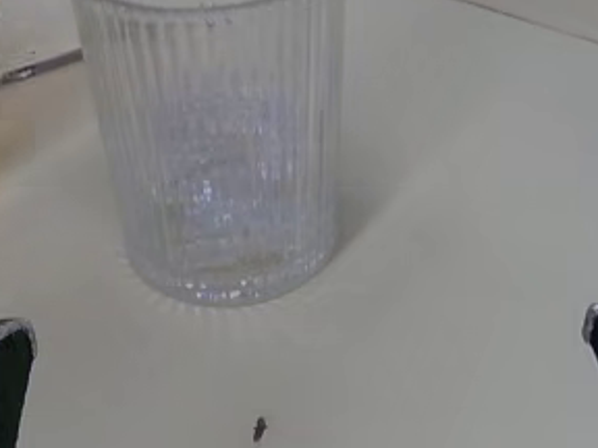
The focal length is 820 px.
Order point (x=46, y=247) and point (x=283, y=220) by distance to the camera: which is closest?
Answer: point (x=283, y=220)
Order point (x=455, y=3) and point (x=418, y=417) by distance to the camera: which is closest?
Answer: point (x=418, y=417)
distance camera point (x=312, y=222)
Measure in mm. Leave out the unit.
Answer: 232
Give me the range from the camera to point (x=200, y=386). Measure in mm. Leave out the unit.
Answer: 224
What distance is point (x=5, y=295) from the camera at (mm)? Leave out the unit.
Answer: 248
